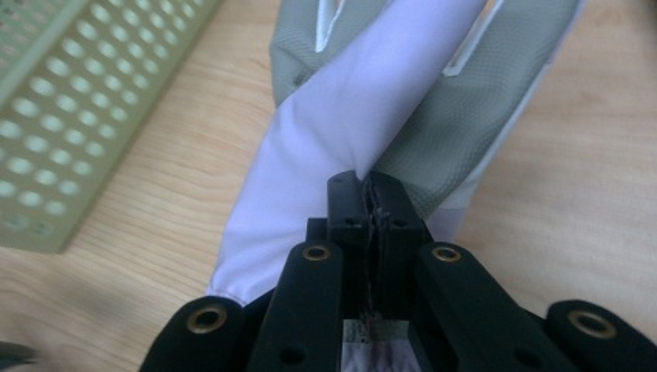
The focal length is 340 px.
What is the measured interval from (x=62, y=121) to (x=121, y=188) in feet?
0.181

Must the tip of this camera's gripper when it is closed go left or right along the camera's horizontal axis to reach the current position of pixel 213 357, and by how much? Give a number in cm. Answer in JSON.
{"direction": "left", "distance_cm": 2.5}

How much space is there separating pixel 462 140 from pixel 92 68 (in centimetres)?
22.8

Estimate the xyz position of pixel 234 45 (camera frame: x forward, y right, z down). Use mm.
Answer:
(275, -76, -114)

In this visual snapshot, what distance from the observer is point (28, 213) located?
20.2 cm

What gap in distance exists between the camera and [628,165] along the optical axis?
6.28 inches

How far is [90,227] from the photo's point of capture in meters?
0.231

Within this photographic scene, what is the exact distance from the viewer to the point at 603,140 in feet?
0.548

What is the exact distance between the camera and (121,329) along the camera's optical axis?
0.630ft

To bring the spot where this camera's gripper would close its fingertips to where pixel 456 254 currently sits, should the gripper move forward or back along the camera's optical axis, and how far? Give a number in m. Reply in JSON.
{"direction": "back", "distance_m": 0.039}

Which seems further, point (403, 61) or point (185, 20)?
point (185, 20)

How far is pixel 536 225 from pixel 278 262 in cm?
12.2

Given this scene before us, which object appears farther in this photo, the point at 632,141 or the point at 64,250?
the point at 64,250

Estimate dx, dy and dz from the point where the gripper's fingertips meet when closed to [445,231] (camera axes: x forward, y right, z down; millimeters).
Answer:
(49, 48, 16)

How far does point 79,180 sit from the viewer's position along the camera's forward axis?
224mm

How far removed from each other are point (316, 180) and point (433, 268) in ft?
0.234

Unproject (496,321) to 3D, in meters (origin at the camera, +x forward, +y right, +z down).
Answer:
(0.053, 0.027, 0.022)

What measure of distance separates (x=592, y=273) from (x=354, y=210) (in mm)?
128

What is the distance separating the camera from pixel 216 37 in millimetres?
285

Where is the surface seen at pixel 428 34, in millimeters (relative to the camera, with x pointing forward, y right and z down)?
(90, 27, -41)

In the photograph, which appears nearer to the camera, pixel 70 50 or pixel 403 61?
pixel 403 61

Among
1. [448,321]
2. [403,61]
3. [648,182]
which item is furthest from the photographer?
[648,182]

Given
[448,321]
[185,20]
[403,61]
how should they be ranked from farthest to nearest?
1. [185,20]
2. [403,61]
3. [448,321]

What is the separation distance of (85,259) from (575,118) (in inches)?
11.97

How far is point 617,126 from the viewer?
16.8 cm

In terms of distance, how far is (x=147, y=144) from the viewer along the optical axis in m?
0.250

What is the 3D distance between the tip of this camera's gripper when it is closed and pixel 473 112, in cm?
5.8
